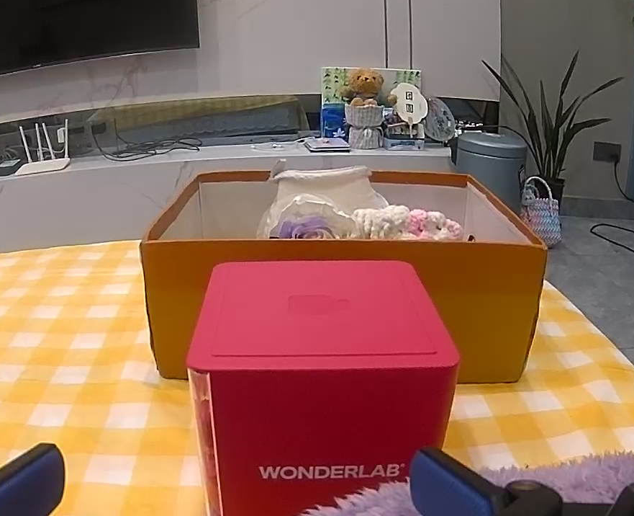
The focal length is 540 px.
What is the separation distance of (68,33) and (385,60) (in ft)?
3.795

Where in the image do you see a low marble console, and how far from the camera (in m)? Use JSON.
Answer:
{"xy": [32, 197], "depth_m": 1.700}

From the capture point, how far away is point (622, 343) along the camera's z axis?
1.249 metres

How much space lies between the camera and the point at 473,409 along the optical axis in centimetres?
36.6

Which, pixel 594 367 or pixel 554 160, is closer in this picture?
pixel 594 367

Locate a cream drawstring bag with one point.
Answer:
(324, 189)

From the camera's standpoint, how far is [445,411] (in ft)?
0.741

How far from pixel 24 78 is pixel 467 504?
215.2cm

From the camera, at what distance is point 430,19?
6.244ft

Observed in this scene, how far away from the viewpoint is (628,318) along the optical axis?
1372 mm

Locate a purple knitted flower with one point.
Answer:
[309,229]

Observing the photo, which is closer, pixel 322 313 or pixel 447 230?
pixel 322 313

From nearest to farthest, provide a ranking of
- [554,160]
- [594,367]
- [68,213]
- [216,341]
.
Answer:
[216,341] < [594,367] < [68,213] < [554,160]

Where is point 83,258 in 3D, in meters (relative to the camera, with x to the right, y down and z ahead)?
(-0.289, -0.004, 0.631)

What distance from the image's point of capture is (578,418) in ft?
1.154

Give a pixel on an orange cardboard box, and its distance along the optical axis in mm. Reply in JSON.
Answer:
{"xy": [494, 314], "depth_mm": 374}

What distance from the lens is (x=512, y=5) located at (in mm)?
1908

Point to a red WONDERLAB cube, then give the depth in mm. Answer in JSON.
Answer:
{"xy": [324, 391], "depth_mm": 217}

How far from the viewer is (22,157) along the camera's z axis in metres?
1.848

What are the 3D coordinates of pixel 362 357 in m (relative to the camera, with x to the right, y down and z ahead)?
(0.019, 0.041, 0.221)

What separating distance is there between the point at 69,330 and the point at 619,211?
2.476 m

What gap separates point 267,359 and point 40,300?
407 millimetres
